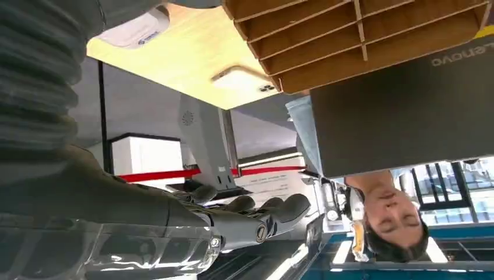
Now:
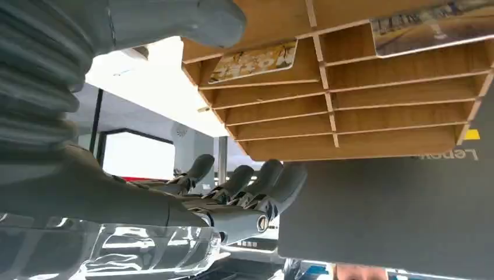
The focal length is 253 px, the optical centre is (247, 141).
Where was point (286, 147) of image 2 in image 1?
[317, 73]
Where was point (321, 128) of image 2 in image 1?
[349, 42]
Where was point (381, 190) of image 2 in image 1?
[409, 99]
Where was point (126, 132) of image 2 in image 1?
[130, 137]
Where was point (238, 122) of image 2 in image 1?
[271, 53]
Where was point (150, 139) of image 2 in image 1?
[154, 139]
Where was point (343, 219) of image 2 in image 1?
[379, 132]
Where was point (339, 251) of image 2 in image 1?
[381, 158]
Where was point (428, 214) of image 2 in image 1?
[458, 109]
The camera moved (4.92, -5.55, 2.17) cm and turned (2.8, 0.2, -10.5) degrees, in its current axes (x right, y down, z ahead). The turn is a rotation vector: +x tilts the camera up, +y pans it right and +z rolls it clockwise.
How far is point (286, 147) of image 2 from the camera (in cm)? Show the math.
Match in image 1: (317, 73)
Lens distortion: small
Without the rotation = (317, 73) rotated by (-2.8, -0.2, 10.5) degrees = (325, 100)
Shift in y = 100 - 147 = -47 px
Pixels from centre = 100 - 141 = -41 px
Depth = (focal length * move down - pixels from centre * move ahead) / shift = (253 * (-5.55) - (-41) * 2.17) / (-47) = (-1404.15 - (-88.97)) / (-47) = -1315.18 / (-47) = 28.0 cm
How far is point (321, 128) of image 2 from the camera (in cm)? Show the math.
Match in image 1: (349, 42)
Lens distortion: small
Without the rotation = (349, 42) rotated by (-2.8, -0.2, 10.5) degrees = (361, 76)
Shift in y = 76 - 128 = -52 px
Pixels from centre = 76 - 141 = -65 px
Depth = (focal length * move down - pixels from centre * move ahead) / shift = (253 * (-5.55) - (-65) * 2.17) / (-52) = (-1404.15 - (-141.05)) / (-52) = -1263.1 / (-52) = 24.3 cm
